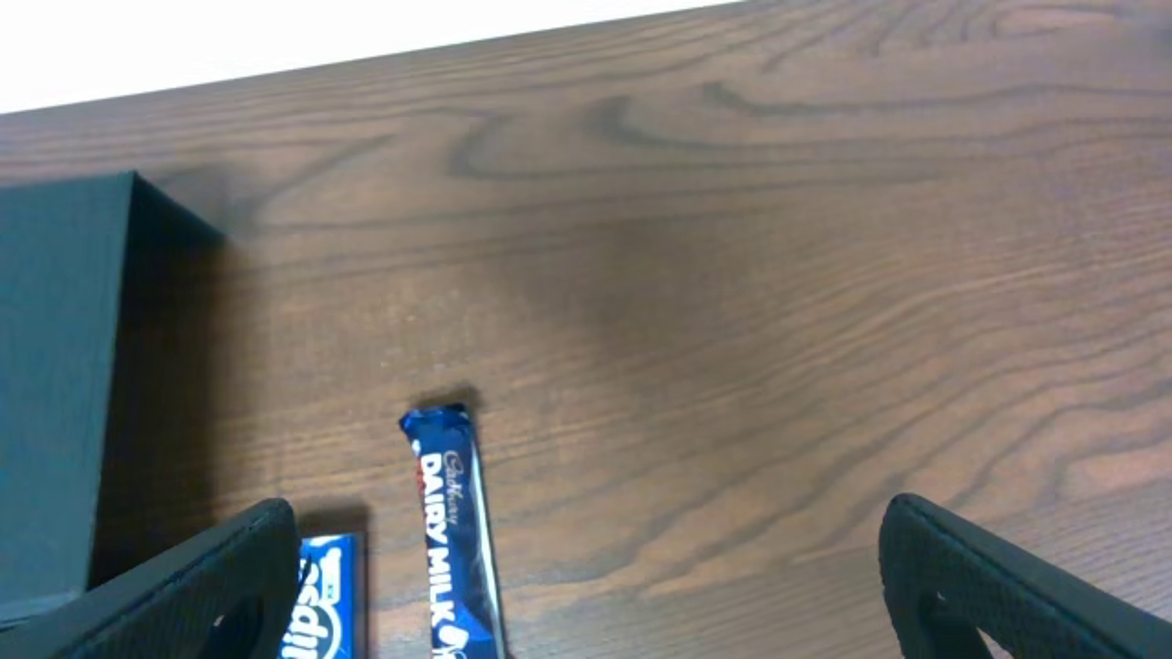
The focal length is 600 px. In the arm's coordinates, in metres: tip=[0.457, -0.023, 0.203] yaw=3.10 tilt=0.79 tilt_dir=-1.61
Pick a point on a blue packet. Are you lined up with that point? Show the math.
Blue packet: at (436, 427)
Where the gripper would land if lowered straight down: (580, 551)
Error right in the image ≈ -0.071 m
Error up in the image ≈ 0.055 m
Image right, in the arm's axes = (cos(yaw), sin(yaw)) = (cos(3.10), sin(3.10)) = (-0.999, 0.042)
Image up, in the arm's axes = (-sin(yaw), cos(yaw)) = (-0.042, -0.999)
Move = error right × image right + error up × image up = -0.071 × (-0.999, 0.042) + 0.055 × (-0.042, -0.999) = (0.069, -0.058) m
New position = tip + move = (0.457, -0.023) + (0.069, -0.058) = (0.526, -0.081) m
Distance to move = √(0.069² + (-0.058)²) = 0.090 m
Lined up (within 0.02 m)? 0.090 ≥ 0.02, so no
